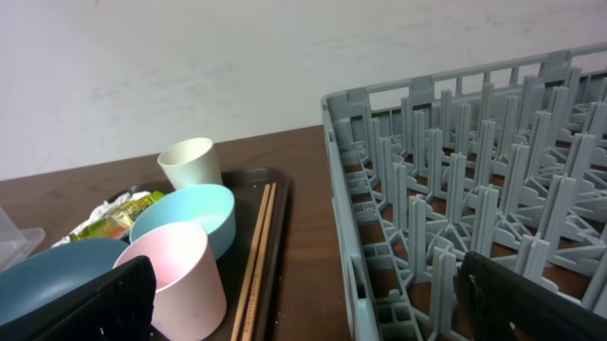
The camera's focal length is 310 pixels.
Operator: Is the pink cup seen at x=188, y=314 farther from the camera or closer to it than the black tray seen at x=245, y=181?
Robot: closer
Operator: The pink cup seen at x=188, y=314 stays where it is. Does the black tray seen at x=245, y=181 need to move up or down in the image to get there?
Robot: down
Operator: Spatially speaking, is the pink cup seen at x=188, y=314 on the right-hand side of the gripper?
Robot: nope
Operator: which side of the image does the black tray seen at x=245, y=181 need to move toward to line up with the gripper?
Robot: right
